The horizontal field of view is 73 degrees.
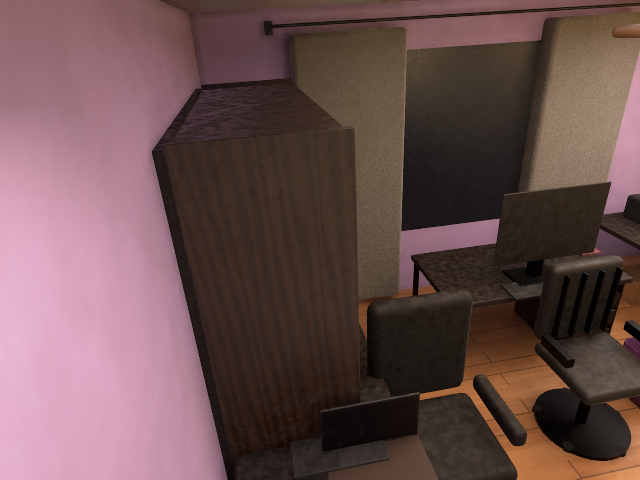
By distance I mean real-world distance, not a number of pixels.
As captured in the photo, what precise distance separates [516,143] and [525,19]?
1.05 meters

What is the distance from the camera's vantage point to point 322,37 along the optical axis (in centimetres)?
322.6

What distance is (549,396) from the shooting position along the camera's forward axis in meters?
3.15

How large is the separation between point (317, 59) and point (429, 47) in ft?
3.25

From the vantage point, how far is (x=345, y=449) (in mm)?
2016

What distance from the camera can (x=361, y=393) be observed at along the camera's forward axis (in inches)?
92.50

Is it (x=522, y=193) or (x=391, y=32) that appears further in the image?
(x=391, y=32)

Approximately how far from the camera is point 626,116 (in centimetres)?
416.0

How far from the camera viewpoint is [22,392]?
53.1 centimetres

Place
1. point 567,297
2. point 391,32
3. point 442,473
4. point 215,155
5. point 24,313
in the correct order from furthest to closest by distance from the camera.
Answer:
point 391,32 → point 567,297 → point 442,473 → point 215,155 → point 24,313

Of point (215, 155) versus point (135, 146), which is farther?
point (215, 155)

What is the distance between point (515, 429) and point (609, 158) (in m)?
3.20

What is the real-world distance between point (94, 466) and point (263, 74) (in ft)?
10.51

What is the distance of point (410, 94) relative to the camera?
3.69m

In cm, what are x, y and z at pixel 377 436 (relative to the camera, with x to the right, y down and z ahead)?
(27.2, 93.0, 203.2)

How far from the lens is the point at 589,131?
396.6 centimetres

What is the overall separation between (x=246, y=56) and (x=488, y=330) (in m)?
3.13

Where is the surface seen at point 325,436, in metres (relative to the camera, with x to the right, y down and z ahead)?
(0.025, 0.902, 1.969)

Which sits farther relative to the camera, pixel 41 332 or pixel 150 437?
pixel 150 437

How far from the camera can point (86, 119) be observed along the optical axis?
86.3 centimetres

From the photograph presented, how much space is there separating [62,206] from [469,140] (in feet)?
12.55

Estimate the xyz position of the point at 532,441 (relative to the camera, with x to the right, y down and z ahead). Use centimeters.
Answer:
(141.8, 134.5, 286.4)

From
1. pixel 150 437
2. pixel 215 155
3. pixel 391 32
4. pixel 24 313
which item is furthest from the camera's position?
pixel 391 32
